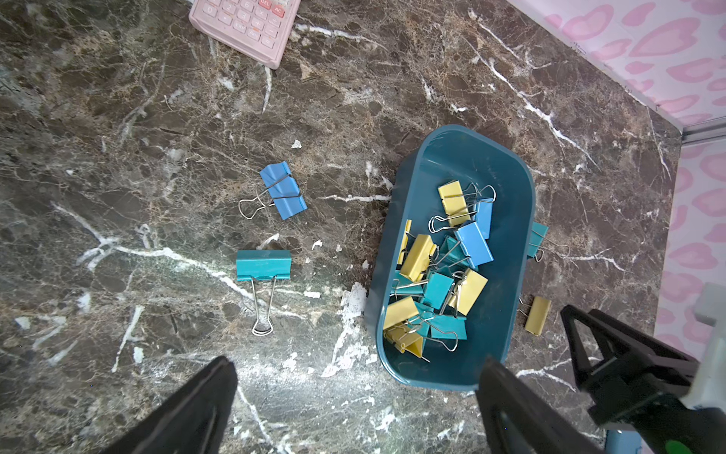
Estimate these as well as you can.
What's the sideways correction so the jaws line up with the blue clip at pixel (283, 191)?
6.9 cm to the left
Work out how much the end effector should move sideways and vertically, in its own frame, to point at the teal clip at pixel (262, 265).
8.9 cm to the left; 5.5 cm down
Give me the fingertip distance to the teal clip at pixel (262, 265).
About 17.6 cm
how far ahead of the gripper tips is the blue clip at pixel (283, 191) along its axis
About 17.3 cm
